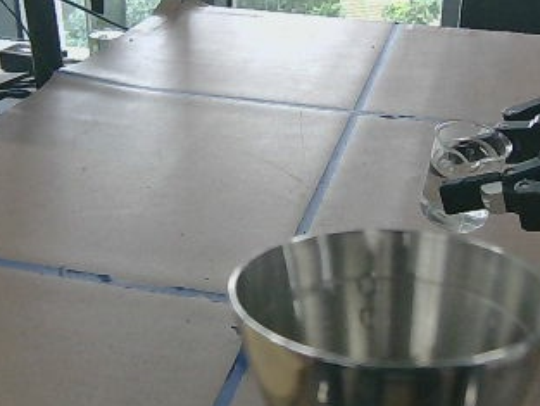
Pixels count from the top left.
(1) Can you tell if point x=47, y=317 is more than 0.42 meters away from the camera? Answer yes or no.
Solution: Yes
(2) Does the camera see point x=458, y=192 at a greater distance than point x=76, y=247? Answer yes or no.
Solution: No
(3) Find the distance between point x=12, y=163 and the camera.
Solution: 0.838 meters, roughly.
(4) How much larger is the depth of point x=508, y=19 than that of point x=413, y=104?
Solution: Close to 0.918 meters.
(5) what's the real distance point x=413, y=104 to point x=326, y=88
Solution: The distance is about 0.117 meters.
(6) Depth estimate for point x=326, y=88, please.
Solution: Somewhere near 1.035 meters.
